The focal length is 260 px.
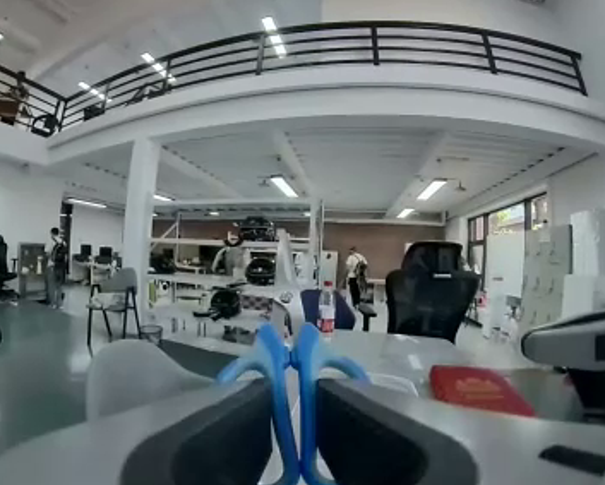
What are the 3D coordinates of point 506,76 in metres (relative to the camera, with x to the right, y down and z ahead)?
(2.157, -1.777, 2.090)

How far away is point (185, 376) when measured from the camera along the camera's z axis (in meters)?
0.683

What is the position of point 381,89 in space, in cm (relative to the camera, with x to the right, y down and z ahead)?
(74.0, -143.1, 219.9)

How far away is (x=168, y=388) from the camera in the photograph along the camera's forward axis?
611 millimetres

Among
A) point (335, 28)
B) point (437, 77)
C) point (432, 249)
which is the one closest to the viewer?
point (432, 249)

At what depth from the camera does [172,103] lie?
2.581 m

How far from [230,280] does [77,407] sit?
178.0 centimetres

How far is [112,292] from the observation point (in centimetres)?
224.8

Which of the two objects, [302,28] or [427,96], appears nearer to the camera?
[427,96]

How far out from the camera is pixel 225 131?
2692mm

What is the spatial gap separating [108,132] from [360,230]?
457.7cm

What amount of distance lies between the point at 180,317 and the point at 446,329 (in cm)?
253.6

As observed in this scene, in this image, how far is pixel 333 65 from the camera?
256.4 cm

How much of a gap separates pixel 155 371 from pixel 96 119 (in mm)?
3994

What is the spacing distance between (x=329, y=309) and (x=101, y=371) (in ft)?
2.425

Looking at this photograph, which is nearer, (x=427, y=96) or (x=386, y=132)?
(x=427, y=96)

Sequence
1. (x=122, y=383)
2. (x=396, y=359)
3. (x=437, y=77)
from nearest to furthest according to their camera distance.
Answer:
1. (x=122, y=383)
2. (x=396, y=359)
3. (x=437, y=77)

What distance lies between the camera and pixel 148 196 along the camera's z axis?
110.28 inches

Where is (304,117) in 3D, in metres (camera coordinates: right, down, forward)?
(0.022, -1.219, 2.392)

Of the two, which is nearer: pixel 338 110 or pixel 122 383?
pixel 122 383

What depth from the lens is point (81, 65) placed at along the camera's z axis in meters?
4.377

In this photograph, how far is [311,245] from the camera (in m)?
2.281

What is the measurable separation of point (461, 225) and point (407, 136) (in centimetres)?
266.7
